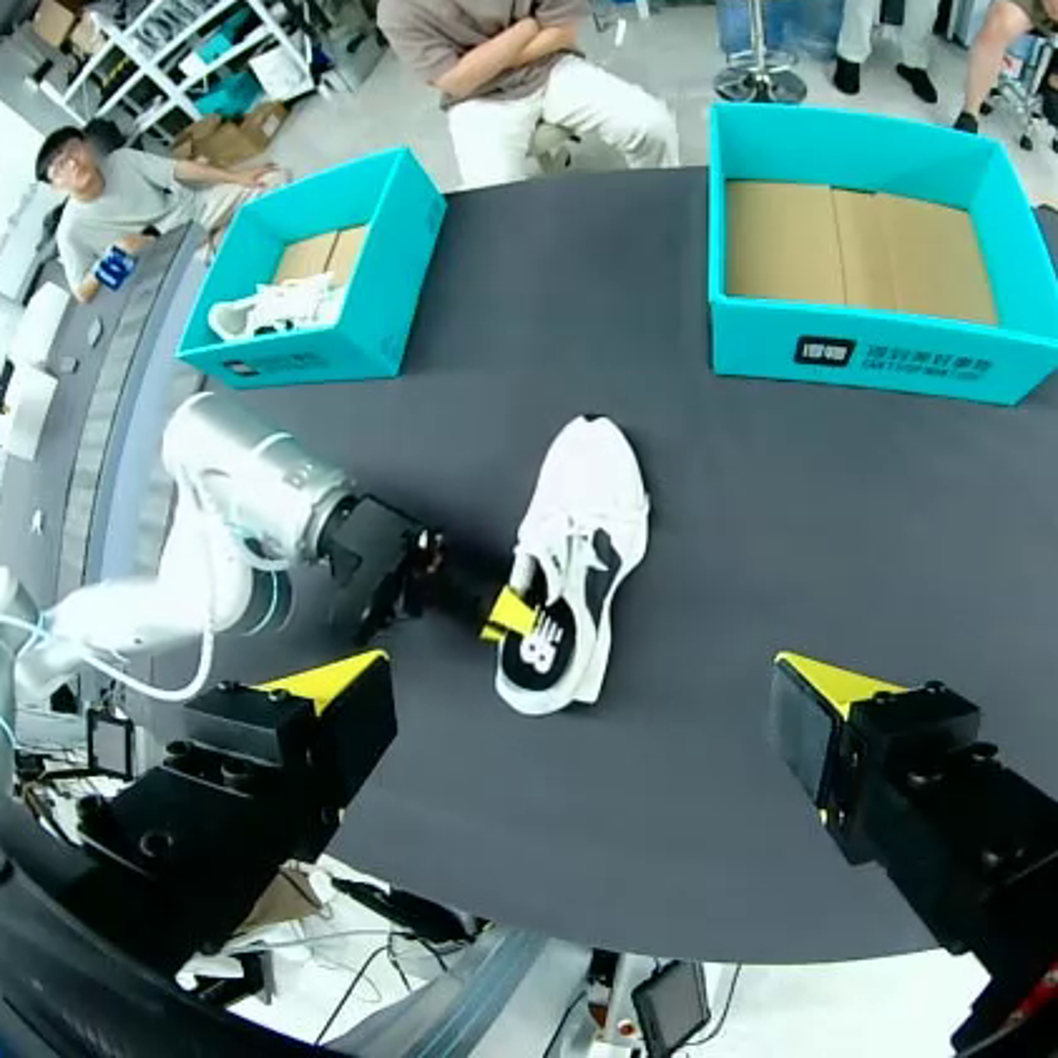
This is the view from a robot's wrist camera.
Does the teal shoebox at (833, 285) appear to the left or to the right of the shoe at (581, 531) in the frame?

right

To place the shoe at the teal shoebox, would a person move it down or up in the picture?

up

